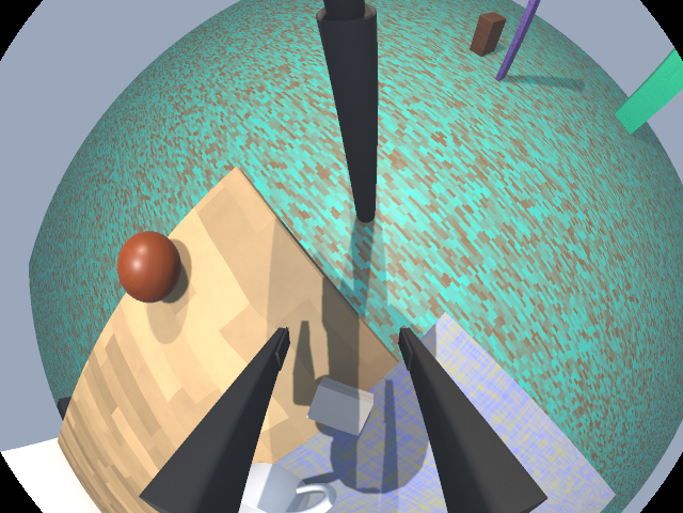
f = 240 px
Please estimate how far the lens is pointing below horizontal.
78°
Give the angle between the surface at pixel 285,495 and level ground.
89°
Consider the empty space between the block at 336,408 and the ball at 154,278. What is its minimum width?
5.8 in
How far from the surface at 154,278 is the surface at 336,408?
6.8 in
